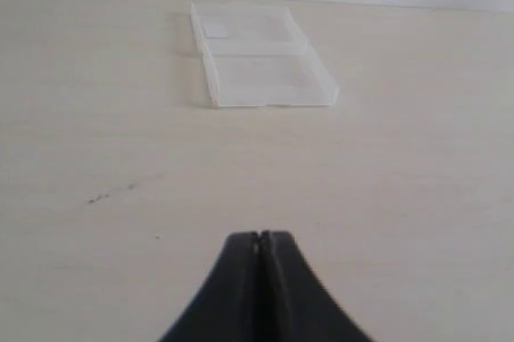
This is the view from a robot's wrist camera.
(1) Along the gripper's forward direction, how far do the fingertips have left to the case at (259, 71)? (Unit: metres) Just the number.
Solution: 0.410
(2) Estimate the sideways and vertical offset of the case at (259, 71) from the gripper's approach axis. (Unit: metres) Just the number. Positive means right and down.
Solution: [0.004, 0.065]
